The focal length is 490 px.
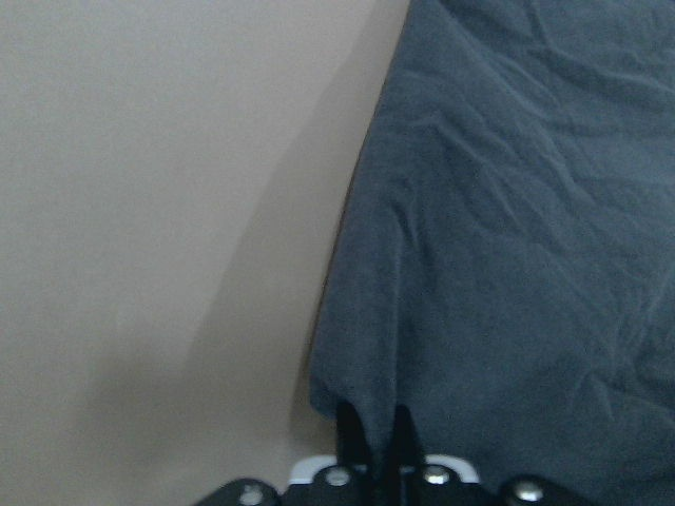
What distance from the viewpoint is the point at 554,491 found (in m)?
0.10

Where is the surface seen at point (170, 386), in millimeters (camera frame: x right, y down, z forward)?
(-50, 39, 142)

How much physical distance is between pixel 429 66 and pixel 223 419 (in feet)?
0.51

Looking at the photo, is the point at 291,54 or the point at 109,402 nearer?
the point at 109,402

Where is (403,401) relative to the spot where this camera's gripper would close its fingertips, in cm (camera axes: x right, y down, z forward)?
(1.0, -0.5, 1.6)

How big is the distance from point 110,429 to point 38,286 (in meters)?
0.04

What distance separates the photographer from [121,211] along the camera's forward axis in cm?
13.8

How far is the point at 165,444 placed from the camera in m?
0.14

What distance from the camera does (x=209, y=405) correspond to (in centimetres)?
14.6

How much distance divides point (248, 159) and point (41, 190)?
5.8 centimetres

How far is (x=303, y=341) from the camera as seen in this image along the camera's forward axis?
0.16 meters

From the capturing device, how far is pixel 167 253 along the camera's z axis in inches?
5.65

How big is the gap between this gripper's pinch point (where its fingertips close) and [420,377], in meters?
0.03

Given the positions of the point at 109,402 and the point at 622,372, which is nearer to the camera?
the point at 109,402

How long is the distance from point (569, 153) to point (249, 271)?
0.17 m

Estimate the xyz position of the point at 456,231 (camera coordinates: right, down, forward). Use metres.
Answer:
(0.046, -0.008, 0.197)

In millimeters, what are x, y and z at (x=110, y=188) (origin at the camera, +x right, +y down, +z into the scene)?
(-65, -18, 137)

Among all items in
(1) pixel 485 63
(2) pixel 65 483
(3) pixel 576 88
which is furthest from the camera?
(3) pixel 576 88

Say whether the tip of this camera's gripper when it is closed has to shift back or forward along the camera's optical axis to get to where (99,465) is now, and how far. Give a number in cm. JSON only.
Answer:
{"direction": "back", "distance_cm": 2.9}

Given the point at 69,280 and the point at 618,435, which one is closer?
the point at 69,280

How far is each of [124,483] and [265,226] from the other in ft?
0.28

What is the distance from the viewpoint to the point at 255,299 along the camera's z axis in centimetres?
15.6

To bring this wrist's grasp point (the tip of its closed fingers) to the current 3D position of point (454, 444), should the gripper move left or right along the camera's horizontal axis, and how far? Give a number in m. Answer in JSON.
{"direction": "right", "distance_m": 0.030}

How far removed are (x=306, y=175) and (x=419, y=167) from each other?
0.161 feet

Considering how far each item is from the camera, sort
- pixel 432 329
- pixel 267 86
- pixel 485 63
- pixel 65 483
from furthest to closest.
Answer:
pixel 485 63
pixel 432 329
pixel 267 86
pixel 65 483

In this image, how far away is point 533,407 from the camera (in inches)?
7.92

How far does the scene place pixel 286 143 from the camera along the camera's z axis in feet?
0.54
